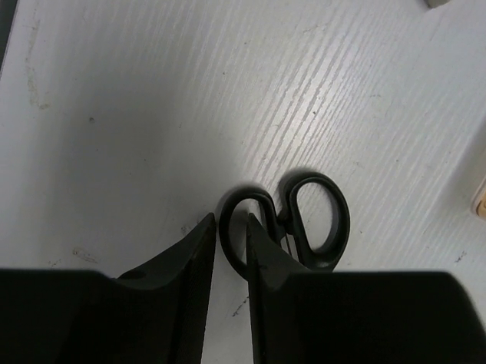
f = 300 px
range the black-handled scissors at (284,220) to point (35,198) - 121 millimeters
the black-handled scissors at (284,220) distance from viewpoint - 150 millimeters
measured distance point (211,180) to point (113,68) - 65 millimeters
camera depth of point (80,253) - 149 millimeters
